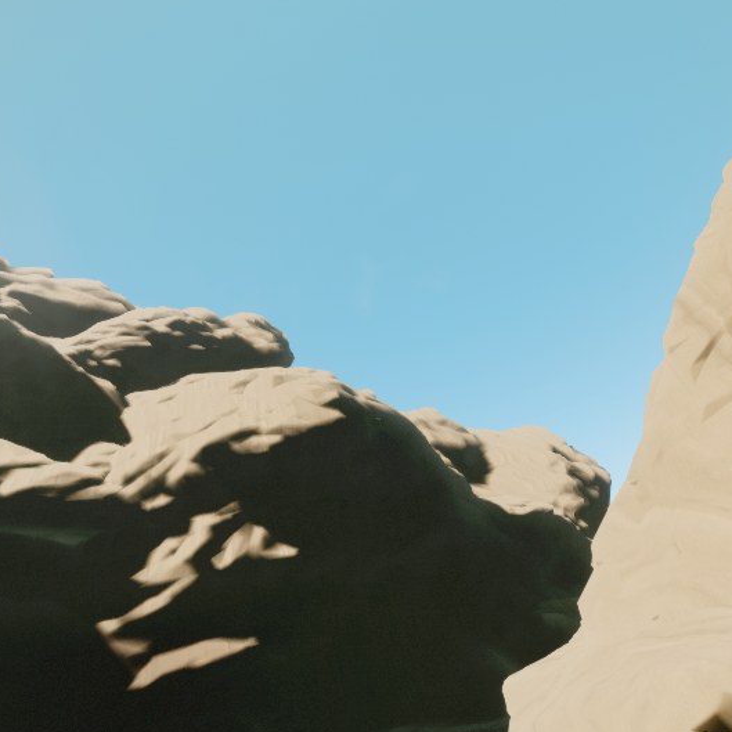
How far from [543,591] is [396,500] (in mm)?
20758

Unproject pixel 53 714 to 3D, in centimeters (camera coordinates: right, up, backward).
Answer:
(-1577, -1763, -2212)

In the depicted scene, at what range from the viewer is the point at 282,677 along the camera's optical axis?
30151 mm

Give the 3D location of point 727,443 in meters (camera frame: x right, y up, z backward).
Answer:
(10.94, -2.38, -13.37)

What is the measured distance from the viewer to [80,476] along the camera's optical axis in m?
33.6

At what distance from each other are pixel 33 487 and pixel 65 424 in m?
12.4

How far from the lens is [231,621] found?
99.7ft

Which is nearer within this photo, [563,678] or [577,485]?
[563,678]

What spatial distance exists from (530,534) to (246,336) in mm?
49787

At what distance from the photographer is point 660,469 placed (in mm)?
14504

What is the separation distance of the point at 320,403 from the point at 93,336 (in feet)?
101

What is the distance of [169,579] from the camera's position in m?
30.2

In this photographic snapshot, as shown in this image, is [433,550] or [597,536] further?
[433,550]

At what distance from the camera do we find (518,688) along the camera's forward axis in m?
19.4

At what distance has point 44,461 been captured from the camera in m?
34.5

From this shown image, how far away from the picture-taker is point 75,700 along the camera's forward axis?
75.8 feet

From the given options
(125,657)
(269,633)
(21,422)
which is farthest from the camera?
(21,422)

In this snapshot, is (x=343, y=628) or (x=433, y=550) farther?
(x=433, y=550)

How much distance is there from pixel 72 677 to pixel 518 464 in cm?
6825

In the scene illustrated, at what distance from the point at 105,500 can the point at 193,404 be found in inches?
522

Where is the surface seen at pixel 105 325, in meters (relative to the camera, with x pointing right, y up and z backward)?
(-32.81, 4.94, -55.96)

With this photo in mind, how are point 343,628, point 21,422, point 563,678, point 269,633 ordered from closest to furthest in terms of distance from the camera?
1. point 563,678
2. point 269,633
3. point 343,628
4. point 21,422

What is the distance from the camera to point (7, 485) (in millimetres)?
30510
